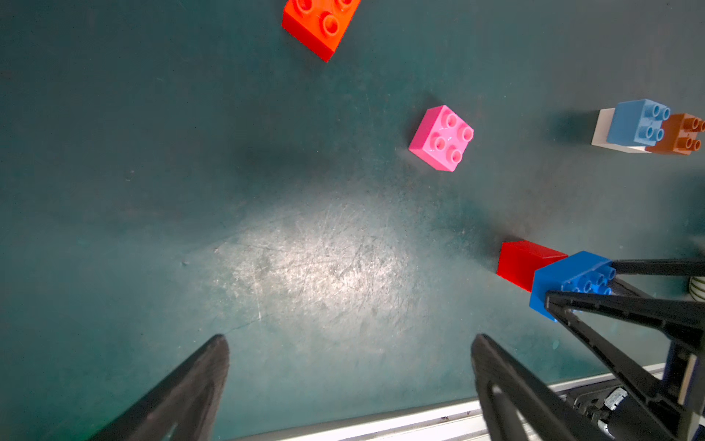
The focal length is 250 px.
Input: Which lateral side of the fingertips, as seen in the photo, is the blue brick at [584, 273] on?
Output: right
Input: Image-space vertical direction needed to move the blue brick at [584, 273] onto the pink square brick at [444, 135]: up or down?
Output: up
Input: Tell me: does a rightward step of the gripper take it toward the pink square brick at [444, 135]?
Output: yes
